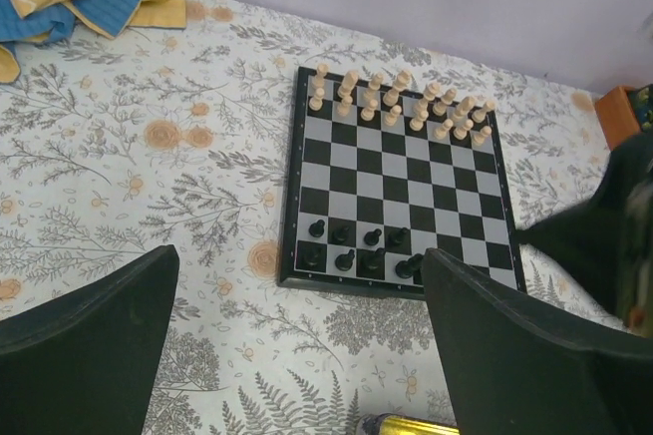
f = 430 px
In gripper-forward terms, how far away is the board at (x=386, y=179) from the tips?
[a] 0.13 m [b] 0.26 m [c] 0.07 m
b
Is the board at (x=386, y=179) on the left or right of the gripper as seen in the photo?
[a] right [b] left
a
